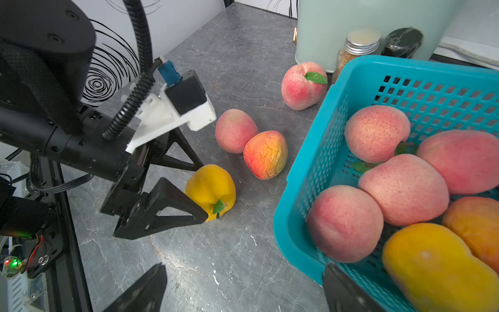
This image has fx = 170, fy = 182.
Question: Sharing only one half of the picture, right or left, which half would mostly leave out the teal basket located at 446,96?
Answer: left

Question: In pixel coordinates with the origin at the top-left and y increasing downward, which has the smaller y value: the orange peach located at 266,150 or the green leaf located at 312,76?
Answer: the green leaf

